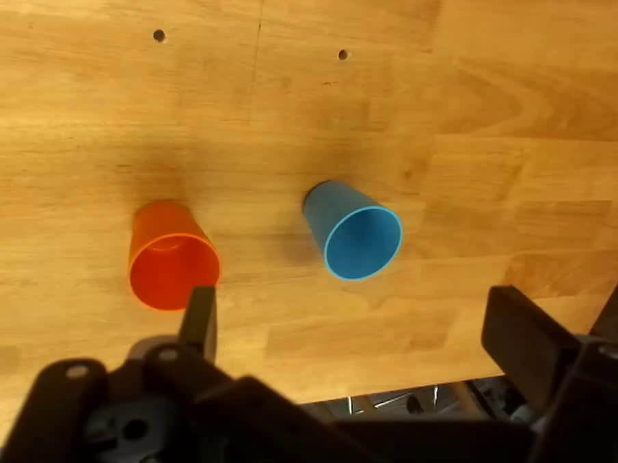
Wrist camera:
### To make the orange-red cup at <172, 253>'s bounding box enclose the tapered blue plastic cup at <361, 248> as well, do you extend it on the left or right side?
right

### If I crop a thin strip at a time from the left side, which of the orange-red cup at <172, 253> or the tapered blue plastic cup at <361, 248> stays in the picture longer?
the tapered blue plastic cup

